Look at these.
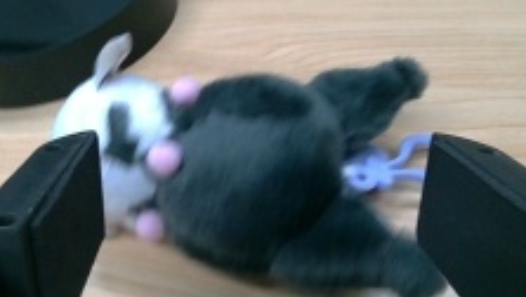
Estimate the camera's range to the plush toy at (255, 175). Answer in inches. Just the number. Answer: 5.6
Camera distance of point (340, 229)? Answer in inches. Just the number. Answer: 5.6
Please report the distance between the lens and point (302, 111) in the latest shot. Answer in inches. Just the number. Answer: 5.8
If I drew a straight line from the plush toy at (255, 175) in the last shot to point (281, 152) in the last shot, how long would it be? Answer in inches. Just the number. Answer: 0.4
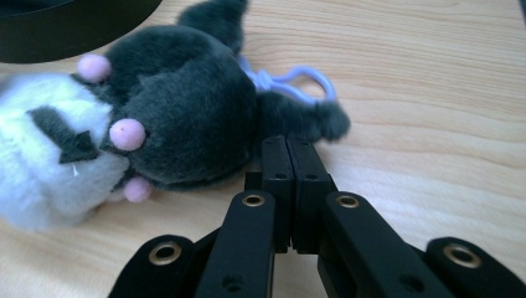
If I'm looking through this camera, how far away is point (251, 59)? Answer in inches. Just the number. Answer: 6.3
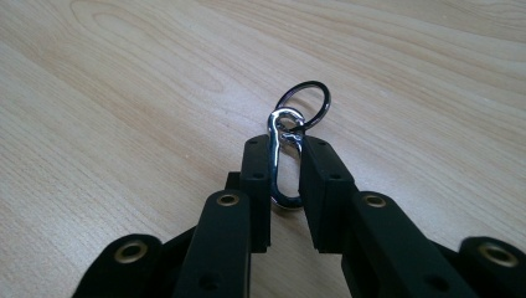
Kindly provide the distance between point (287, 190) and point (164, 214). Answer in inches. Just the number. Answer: 2.2
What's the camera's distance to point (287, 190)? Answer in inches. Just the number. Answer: 4.3
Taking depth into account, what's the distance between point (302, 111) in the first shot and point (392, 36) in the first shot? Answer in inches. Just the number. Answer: 4.9
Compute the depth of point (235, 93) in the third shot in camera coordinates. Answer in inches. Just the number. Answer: 5.7
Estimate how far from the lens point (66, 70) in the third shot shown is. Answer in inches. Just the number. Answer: 6.0
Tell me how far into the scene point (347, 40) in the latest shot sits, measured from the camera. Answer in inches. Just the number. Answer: 6.3
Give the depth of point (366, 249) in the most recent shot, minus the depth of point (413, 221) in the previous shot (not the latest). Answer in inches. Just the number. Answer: -2.0
